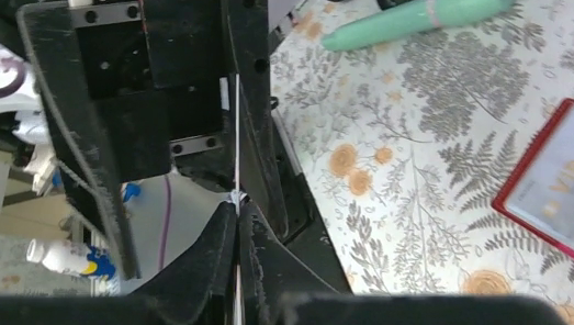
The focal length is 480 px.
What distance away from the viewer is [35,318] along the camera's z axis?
1.24 inches

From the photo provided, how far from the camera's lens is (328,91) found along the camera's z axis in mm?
610

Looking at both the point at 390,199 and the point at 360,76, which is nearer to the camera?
the point at 390,199

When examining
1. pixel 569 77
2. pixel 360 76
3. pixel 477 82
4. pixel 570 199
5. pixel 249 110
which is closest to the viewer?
pixel 249 110

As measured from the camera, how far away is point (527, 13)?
0.445 meters

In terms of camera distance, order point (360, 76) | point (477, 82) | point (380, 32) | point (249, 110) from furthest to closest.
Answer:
1. point (360, 76)
2. point (380, 32)
3. point (477, 82)
4. point (249, 110)

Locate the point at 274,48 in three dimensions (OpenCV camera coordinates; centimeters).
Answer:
(-2.1, -18.4, 76.6)

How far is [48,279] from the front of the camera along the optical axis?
2.185 meters

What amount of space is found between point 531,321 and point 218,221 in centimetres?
9.0

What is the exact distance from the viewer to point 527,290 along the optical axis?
1.230ft

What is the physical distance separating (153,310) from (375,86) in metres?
0.541

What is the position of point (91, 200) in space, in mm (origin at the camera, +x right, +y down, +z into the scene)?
(-95, 19, 224)

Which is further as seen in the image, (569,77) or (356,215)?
(356,215)

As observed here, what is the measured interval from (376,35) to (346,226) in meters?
0.218

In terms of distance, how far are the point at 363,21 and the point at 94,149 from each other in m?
0.431

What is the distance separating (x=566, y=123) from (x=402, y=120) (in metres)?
0.161

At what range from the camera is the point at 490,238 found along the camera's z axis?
40.7cm

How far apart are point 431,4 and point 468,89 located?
0.302ft

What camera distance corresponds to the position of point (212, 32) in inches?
9.30

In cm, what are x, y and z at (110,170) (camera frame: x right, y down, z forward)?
(-7.4, 0.3, 19.2)

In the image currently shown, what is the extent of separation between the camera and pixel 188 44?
234 mm

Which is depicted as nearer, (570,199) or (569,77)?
(570,199)

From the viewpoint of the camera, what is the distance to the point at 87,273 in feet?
2.794
